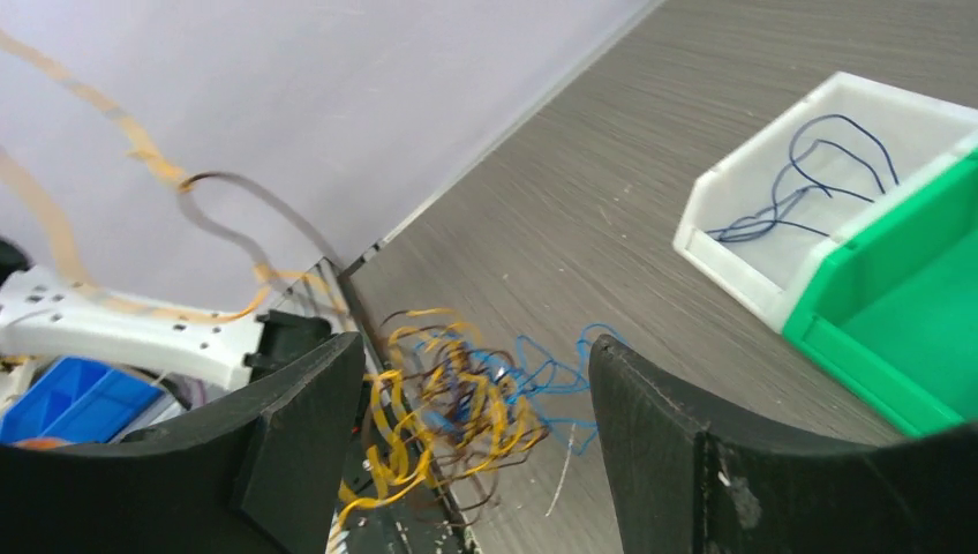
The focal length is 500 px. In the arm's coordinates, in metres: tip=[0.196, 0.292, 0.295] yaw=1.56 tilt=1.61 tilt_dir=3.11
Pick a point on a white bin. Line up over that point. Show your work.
White bin: at (932, 118)
Going straight down, the gripper lands: below the picture
Offset right in the picture ≈ 0.248 m
Offset up in the picture ≈ 0.224 m
Picture right, in the arm's axes = (cos(yaw), sin(yaw)) = (cos(1.56), sin(1.56)) = (0.011, 1.000)
Picture up, in the arm's axes = (-sin(yaw), cos(yaw)) = (-1.000, 0.011)
Move = offset right × picture right + offset up × picture up = 0.248 × (0.011, 1.000) + 0.224 × (-1.000, 0.011) = (-0.221, 0.250) m
Target = tip + move = (0.196, 0.292) + (-0.221, 0.250) = (-0.025, 0.542) m
Distance to move = √((-0.221)² + 0.250²) = 0.334 m
Lined up already (within 0.02 m)? 0.334 ≥ 0.02, so no
